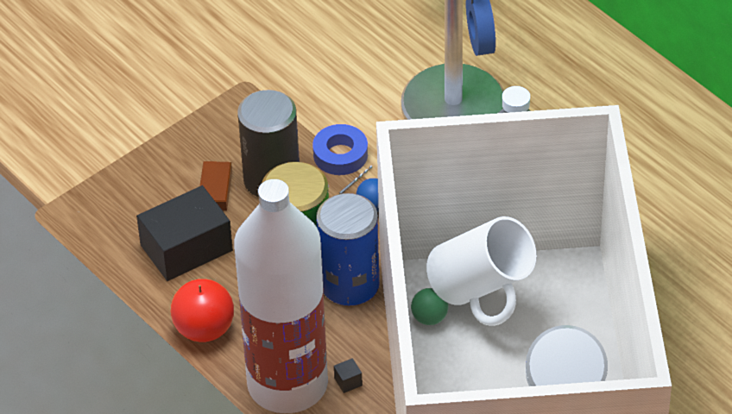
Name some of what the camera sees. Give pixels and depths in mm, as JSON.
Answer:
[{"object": "box", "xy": [185, 233], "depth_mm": 2956}, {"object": "block", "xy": [217, 181], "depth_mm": 3054}]

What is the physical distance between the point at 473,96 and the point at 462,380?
0.417 meters

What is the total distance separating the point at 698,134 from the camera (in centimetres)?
311.1

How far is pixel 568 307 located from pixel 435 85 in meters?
0.363

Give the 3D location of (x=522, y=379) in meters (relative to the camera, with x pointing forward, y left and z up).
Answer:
(2.873, -0.170, -0.186)

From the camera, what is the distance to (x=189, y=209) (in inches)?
117.29

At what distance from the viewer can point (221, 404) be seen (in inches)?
156.30

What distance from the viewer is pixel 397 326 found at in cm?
265.3

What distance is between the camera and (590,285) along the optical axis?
295.7cm

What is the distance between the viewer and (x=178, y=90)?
3178 millimetres

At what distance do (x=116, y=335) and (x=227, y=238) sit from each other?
1111mm

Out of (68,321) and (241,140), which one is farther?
(68,321)

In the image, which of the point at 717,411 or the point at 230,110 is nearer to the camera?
the point at 717,411

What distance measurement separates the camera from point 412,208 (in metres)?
2.924

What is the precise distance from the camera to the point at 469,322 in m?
2.927

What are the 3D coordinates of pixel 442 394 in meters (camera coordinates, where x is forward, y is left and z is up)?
(2.590, -0.075, -0.183)

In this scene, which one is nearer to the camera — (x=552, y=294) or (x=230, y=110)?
(x=552, y=294)

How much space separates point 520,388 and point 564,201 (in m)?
0.394
